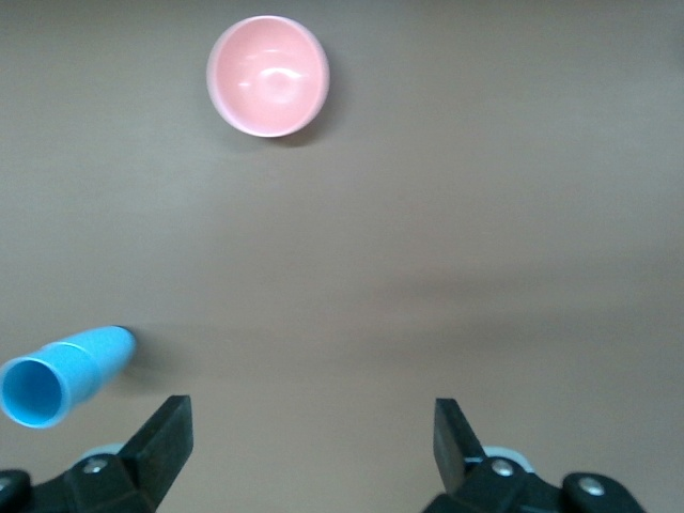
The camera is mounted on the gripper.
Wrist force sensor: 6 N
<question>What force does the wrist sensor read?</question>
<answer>6 N</answer>
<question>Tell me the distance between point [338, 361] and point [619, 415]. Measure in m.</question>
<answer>About 0.409 m, straight-line.</answer>
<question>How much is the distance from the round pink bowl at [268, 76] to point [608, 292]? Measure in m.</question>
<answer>Straight line: 0.533 m.</answer>
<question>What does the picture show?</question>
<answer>A pink bowl and a blue cup-like object lie on a plain greyish surface, with two black gripper fingers at the bottom edge.</answer>
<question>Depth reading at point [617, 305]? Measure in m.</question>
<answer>Roughly 0.562 m.</answer>
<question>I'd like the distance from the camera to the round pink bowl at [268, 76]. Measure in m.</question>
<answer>0.516 m from the camera.</answer>
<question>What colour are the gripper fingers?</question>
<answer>The gripper fingers are black.</answer>
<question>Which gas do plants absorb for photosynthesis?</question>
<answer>Carbon dioxide</answer>
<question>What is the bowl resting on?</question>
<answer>A plain, flat surface</answer>
